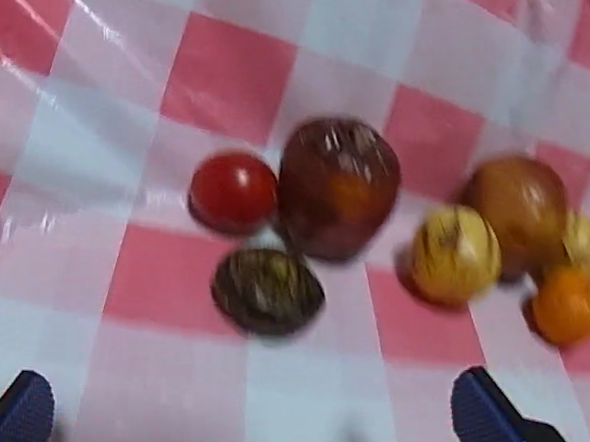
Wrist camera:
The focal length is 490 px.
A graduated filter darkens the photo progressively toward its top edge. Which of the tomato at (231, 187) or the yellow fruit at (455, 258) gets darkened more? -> the tomato
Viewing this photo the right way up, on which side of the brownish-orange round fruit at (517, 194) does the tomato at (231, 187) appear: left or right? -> left
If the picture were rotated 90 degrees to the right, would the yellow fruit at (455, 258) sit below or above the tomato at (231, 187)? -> below
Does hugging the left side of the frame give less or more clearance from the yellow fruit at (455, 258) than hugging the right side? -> more
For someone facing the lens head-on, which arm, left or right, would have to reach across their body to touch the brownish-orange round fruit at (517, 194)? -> right
